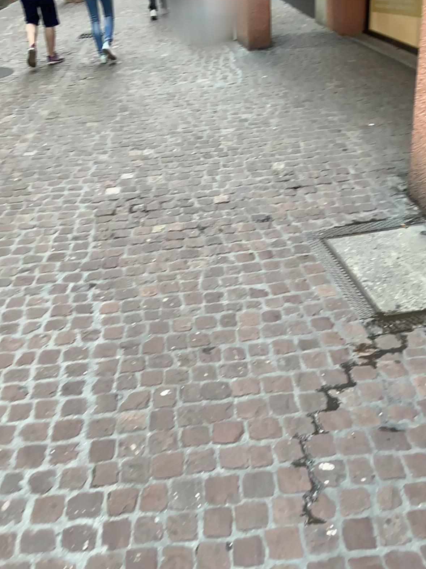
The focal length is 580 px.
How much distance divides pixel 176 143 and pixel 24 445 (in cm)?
302

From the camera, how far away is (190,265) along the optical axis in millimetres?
2924

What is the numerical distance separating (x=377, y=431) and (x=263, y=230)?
1.52 metres

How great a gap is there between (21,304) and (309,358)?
139cm

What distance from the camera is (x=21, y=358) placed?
239 centimetres

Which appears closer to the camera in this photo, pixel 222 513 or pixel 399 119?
pixel 222 513

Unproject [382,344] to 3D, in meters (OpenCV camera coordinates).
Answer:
(0.68, 0.24, 2.29)

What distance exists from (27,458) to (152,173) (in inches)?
98.2

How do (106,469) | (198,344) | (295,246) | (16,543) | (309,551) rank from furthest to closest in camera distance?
1. (295,246)
2. (198,344)
3. (106,469)
4. (16,543)
5. (309,551)

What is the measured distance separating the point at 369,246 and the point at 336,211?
17.2 inches

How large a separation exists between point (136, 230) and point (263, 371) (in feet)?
4.64

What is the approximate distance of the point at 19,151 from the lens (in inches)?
182

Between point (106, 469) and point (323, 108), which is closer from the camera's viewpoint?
point (106, 469)

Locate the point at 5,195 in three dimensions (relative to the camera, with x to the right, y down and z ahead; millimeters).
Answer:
(-1410, -607, 3924)

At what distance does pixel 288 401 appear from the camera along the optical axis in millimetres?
2066

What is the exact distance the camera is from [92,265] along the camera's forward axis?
118 inches

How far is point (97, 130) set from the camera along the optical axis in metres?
4.91

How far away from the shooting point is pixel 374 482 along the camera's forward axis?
5.68 feet

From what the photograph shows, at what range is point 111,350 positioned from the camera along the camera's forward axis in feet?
7.89

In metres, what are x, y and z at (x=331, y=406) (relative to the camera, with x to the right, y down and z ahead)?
(0.41, 0.43, 2.02)

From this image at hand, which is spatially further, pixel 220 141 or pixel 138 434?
pixel 220 141

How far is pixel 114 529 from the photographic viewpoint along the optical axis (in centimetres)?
169

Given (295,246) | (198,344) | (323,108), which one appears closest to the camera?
(198,344)
